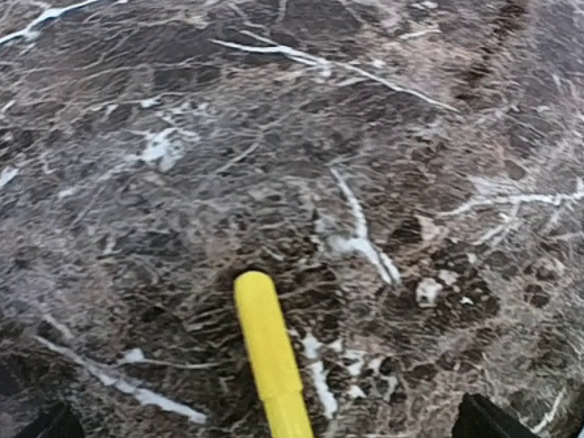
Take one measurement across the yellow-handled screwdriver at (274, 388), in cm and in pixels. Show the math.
True span ≈ 1.9 cm
Opposite edges: (257, 393), (302, 382)
Span in pixels = √((302 − 257)² + (393 − 382)²) = 46 px
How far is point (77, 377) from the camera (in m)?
0.17
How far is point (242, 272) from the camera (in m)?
0.21
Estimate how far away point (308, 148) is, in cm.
25.0
